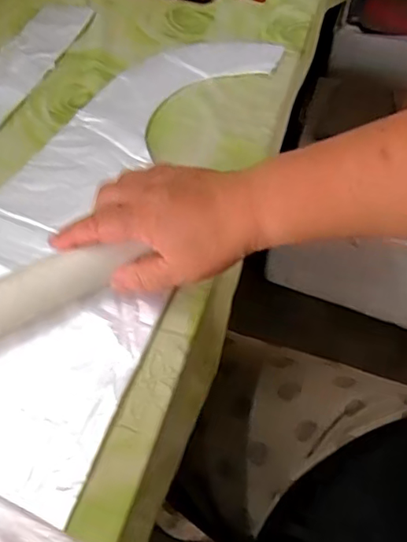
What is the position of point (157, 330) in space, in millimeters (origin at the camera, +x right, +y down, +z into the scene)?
(-36, 46, 416)

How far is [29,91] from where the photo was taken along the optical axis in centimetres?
55.6

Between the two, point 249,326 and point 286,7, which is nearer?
point 286,7

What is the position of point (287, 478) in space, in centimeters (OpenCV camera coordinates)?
(7.1, 17.6, 46.7)

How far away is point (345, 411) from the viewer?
475 mm

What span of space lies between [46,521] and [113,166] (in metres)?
0.31

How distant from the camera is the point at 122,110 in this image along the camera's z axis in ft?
1.81

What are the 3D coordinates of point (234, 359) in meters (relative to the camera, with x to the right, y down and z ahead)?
(0.029, 0.087, 0.530)

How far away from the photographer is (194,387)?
46.0 centimetres

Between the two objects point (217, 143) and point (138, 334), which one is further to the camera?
point (217, 143)

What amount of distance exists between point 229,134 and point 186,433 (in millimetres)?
291

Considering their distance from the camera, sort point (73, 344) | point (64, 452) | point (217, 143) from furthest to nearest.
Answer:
point (217, 143)
point (73, 344)
point (64, 452)

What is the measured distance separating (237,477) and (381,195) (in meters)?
0.29

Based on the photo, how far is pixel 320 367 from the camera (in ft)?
1.72

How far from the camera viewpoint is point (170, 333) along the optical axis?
0.41 m

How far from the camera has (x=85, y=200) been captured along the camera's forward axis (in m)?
0.48

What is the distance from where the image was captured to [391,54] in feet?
3.76

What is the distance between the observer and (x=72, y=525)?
0.34 metres

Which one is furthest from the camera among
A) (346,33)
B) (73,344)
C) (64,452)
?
(346,33)

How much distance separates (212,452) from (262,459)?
0.05 metres

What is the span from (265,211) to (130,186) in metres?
0.11

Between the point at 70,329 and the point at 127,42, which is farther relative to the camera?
the point at 127,42

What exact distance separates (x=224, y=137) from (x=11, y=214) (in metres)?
0.22
